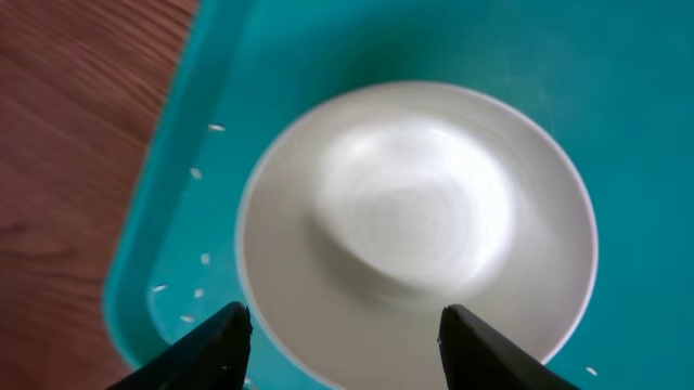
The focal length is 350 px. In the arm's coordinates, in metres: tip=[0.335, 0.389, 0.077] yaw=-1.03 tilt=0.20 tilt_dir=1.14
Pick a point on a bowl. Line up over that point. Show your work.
Bowl: at (415, 212)
Going straight down, the gripper lands at: (362, 227)
Gap right in the image: about 0.025 m
Gap up in the image: about 0.008 m
Image right, in the arm's axes = (cos(yaw), sin(yaw)) = (cos(-1.03), sin(-1.03)) = (0.515, -0.857)
Image up, in the arm's axes = (-sin(yaw), cos(yaw)) = (0.857, 0.515)
Move = gap right * image right + gap up * image up = 0.025 * (0.515, -0.857) + 0.008 * (0.857, 0.515) = (0.020, -0.017) m
New position = tip + move = (0.335, 0.389) + (0.020, -0.017) = (0.355, 0.372) m
Distance to move = sqrt(0.020^2 + (-0.017)^2) = 0.026 m
Lined up already (within 0.02 m)? 0.026 >= 0.02, so no
